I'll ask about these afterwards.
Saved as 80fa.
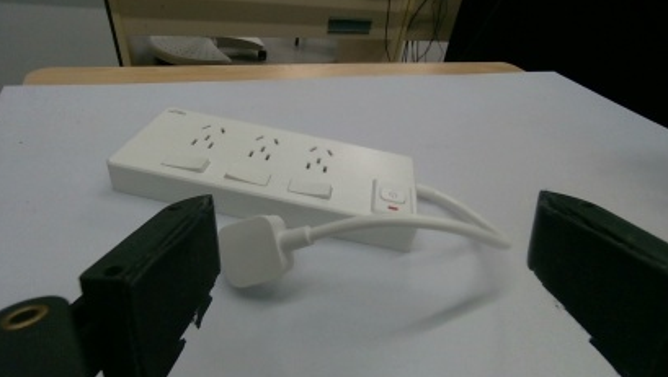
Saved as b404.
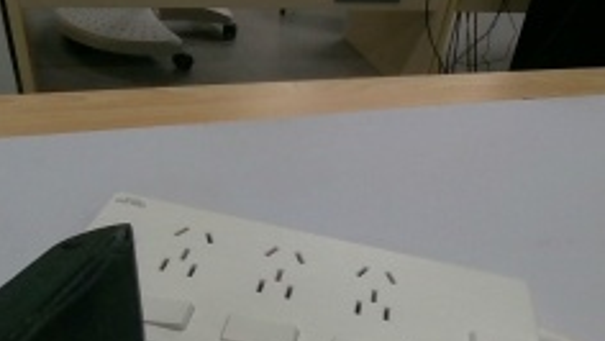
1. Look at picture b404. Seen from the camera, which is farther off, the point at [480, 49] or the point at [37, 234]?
the point at [480, 49]
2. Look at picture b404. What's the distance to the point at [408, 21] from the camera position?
1.817 metres
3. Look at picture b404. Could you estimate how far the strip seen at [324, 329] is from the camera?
0.227 metres
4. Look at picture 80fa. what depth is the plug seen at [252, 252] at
0.192 metres
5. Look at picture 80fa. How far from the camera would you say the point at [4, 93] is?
0.320 metres
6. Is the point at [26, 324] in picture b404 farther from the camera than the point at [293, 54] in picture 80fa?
no
